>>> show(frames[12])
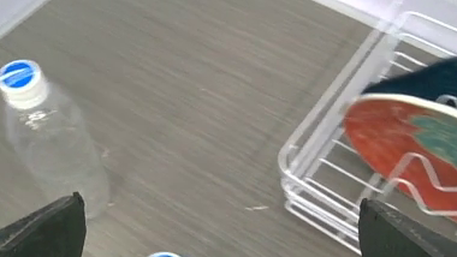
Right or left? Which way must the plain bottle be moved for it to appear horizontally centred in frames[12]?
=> right
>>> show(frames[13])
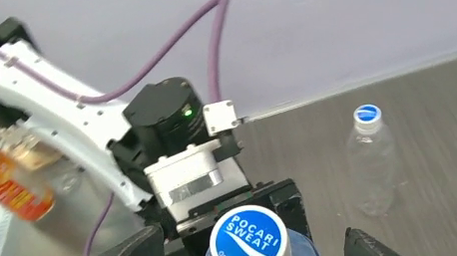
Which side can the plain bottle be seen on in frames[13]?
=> right
